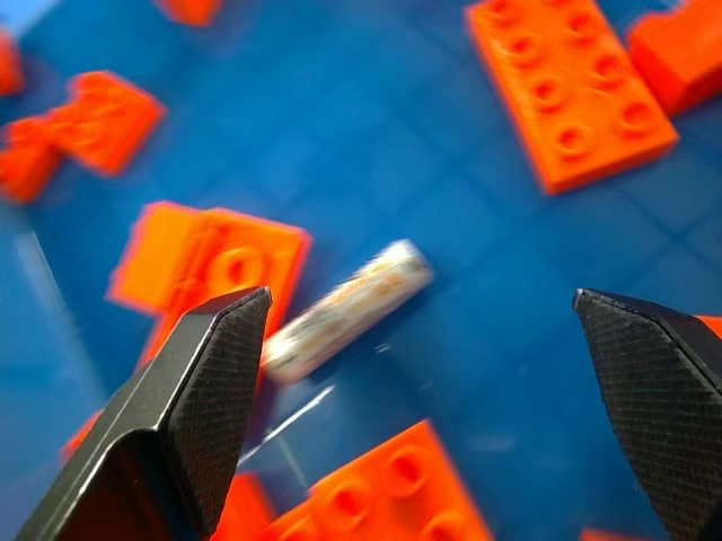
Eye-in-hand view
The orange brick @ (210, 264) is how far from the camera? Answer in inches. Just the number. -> 4.9
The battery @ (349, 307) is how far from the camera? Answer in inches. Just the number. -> 4.5
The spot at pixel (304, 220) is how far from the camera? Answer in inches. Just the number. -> 5.5
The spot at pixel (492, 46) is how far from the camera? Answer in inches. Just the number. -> 5.1
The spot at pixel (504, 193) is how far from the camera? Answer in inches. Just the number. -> 4.9
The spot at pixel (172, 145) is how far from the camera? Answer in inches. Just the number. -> 6.4
